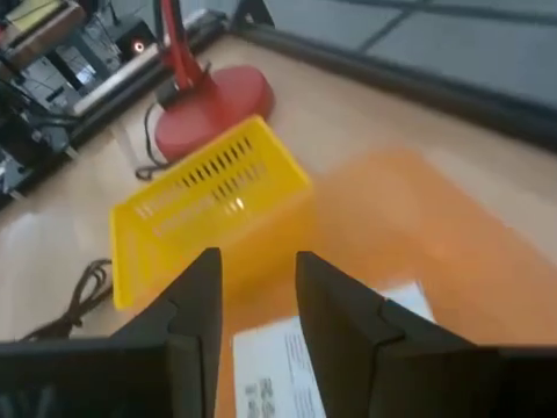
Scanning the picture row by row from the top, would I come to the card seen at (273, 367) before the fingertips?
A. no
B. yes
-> A. no
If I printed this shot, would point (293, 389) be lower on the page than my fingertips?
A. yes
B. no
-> A. yes
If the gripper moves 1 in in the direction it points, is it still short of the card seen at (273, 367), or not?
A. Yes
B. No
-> A. Yes
